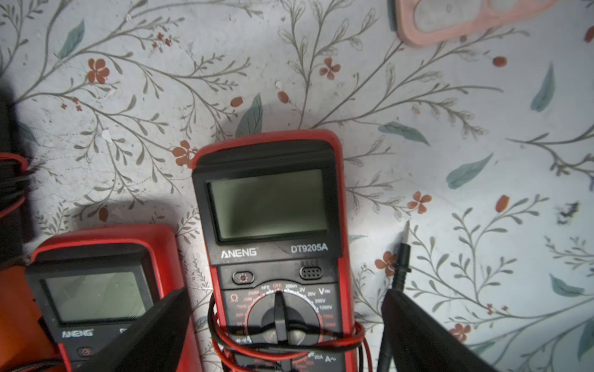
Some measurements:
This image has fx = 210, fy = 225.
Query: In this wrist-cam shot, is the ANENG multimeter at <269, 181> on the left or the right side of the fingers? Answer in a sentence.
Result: Relative to the gripper, the ANENG multimeter at <269, 181> is on the left.
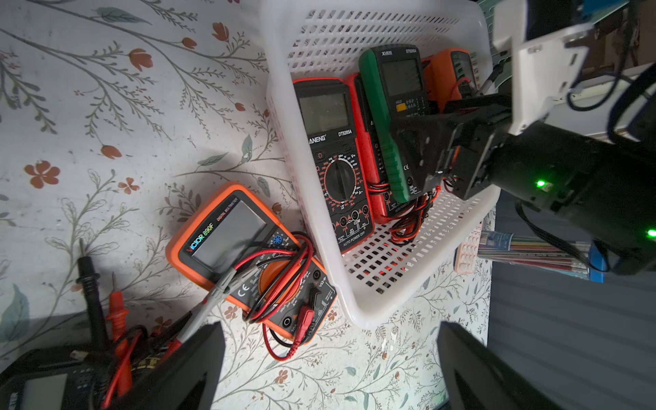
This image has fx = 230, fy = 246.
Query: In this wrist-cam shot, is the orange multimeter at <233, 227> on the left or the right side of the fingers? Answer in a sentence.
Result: Relative to the gripper, the orange multimeter at <233, 227> is on the left.
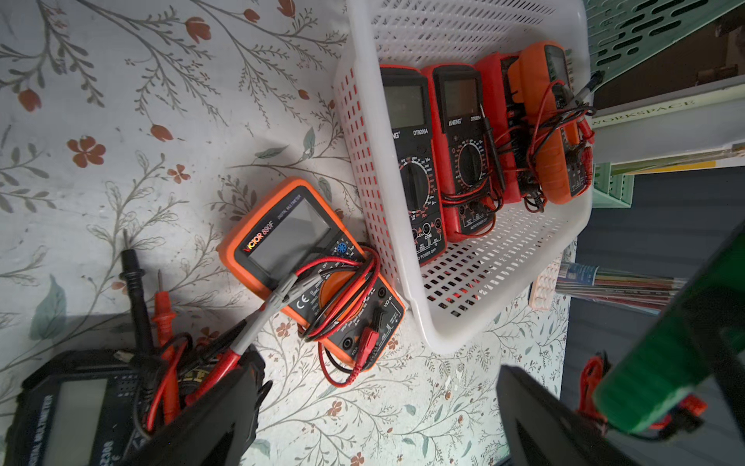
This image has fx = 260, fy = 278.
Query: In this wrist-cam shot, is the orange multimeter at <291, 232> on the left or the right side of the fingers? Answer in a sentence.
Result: Relative to the gripper, the orange multimeter at <291, 232> is on the left.
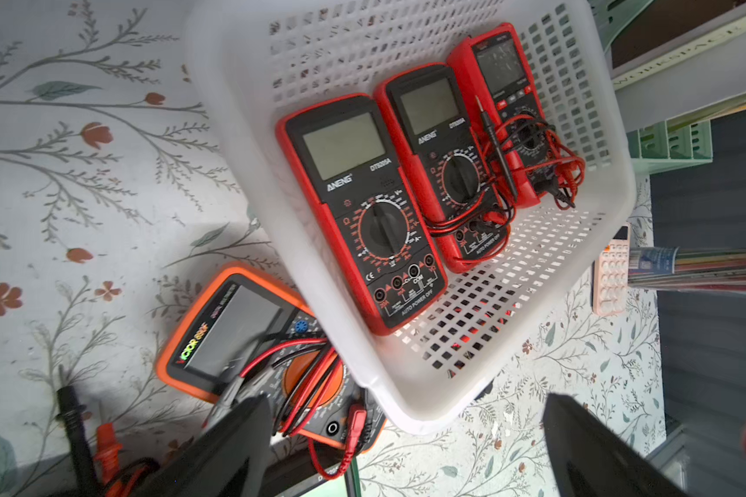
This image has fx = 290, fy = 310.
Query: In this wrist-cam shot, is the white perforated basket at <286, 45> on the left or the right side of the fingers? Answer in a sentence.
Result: Relative to the gripper, the white perforated basket at <286, 45> is on the left.
